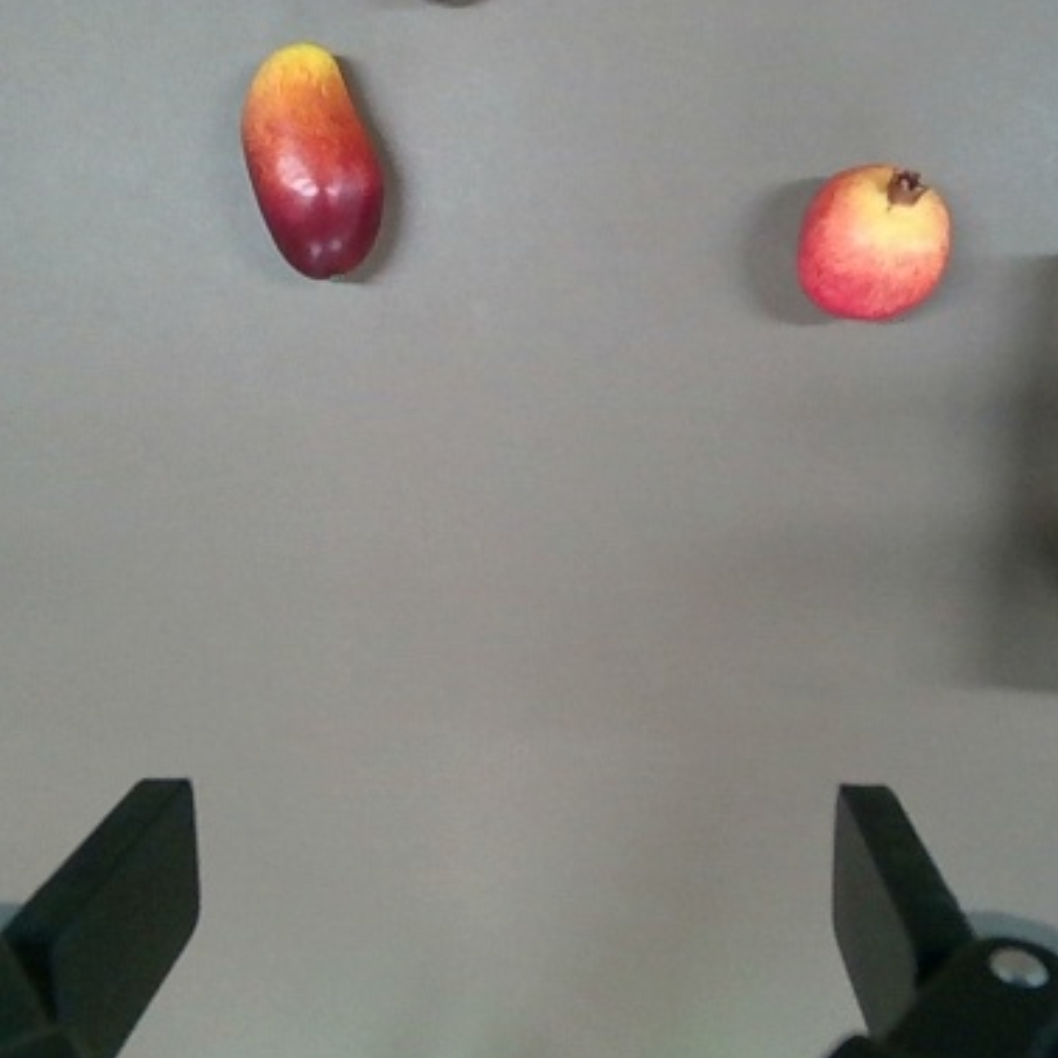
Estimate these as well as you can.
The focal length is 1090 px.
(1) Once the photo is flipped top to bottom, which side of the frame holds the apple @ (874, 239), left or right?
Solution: right
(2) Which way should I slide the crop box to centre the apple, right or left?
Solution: right
